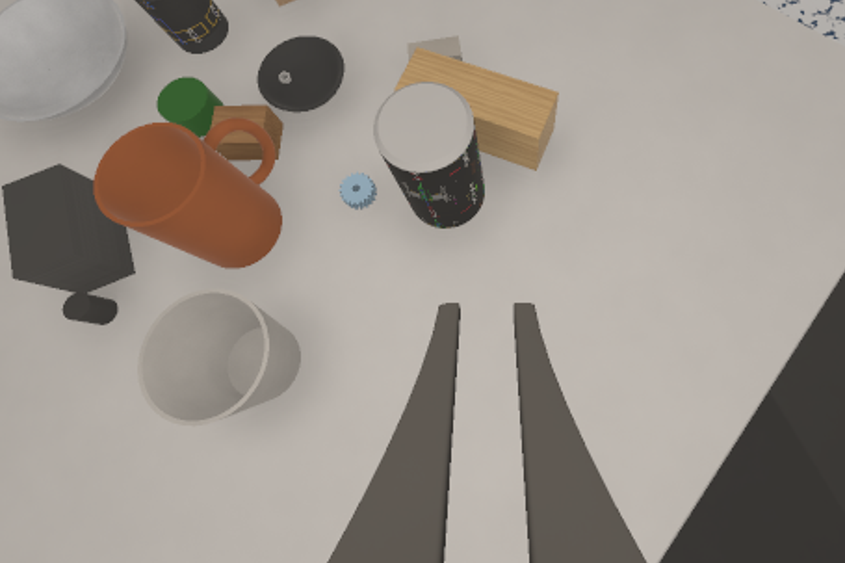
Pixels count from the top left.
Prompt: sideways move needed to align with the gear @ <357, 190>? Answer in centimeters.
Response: left 11.4 centimeters

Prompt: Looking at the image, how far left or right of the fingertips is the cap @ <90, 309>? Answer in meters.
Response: left 0.313 meters

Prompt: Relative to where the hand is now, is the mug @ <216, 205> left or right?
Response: left

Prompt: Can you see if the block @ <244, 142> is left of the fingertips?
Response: yes

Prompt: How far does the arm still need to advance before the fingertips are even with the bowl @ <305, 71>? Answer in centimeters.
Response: 36.3 centimeters

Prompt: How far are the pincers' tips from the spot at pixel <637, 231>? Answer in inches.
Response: 11.2 inches

